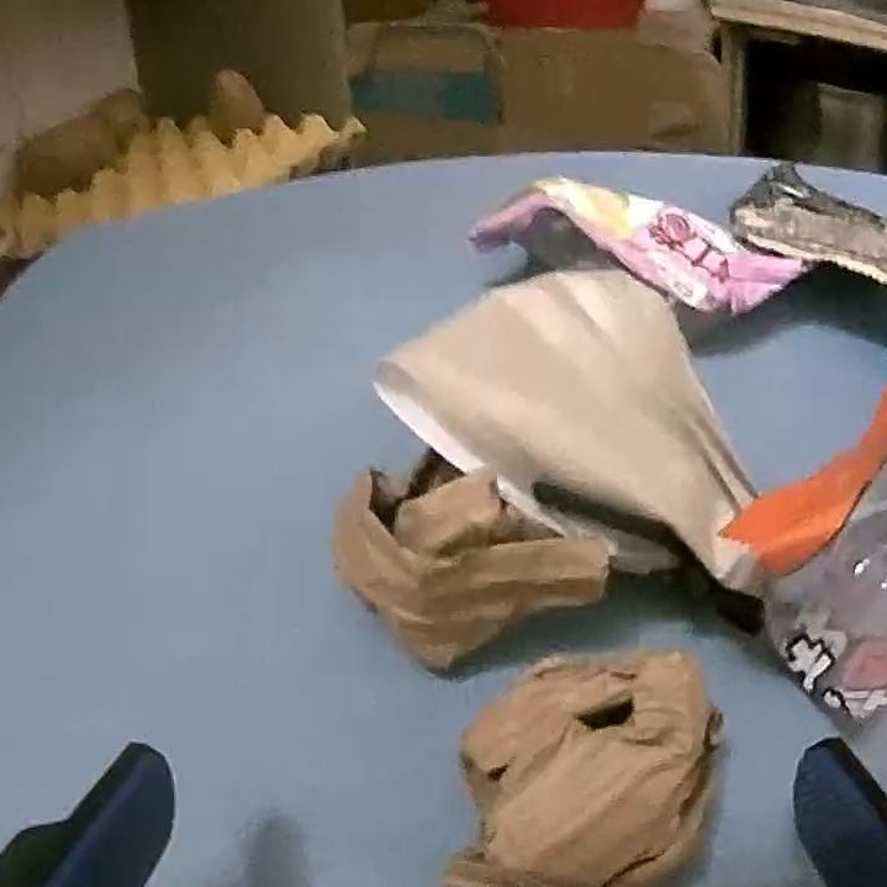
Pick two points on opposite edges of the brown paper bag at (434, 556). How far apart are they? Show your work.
Real size ≈ 4.3 cm
Endpoints: (342, 503), (532, 614)
Size in pixels = √((532 - 342)² + (614 - 503)²) = 220 px
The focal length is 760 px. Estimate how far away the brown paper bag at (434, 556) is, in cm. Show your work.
Depth = focal length · real size / size in pixels = 760 · 4.3 / 220 = 14.9 cm
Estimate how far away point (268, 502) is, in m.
0.20
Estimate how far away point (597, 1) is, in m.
0.58
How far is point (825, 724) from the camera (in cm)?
14.5
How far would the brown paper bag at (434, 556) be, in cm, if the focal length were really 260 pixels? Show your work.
Depth = focal length · real size / size in pixels = 260 · 4.3 / 220 = 5.1 cm
